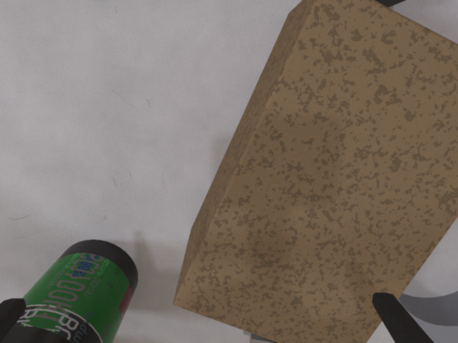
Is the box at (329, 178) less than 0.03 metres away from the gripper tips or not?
no

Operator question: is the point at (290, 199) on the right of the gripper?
yes

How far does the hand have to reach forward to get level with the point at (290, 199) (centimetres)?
about 2.9 centimetres

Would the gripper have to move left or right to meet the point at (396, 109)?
right

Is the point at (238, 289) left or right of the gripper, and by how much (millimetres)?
12 millimetres right

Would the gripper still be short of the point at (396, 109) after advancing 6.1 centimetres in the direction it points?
no

